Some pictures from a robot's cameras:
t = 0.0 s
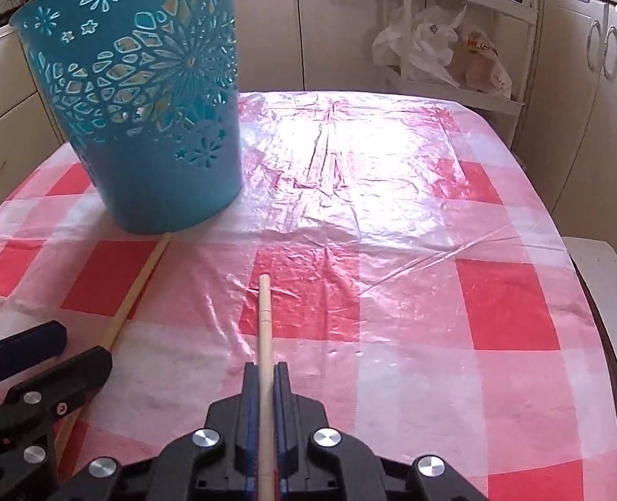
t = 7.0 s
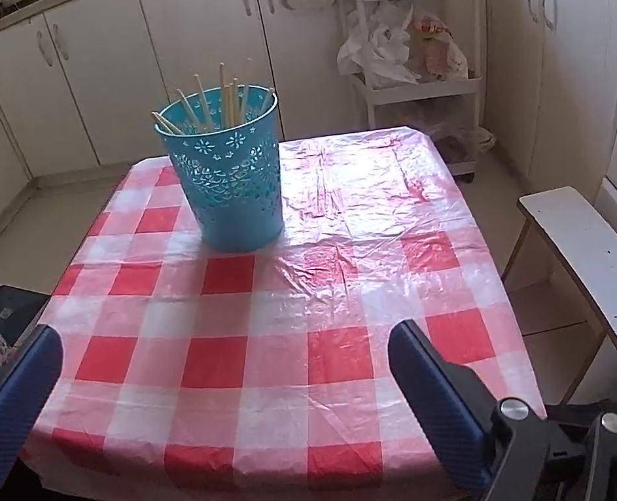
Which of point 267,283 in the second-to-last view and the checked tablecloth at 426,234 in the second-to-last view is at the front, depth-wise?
point 267,283 in the second-to-last view
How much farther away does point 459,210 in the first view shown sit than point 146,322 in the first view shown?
around 2.3 inches
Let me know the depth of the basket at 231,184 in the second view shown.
around 15.3 inches
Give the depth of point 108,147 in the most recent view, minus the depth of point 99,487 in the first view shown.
52.4 inches
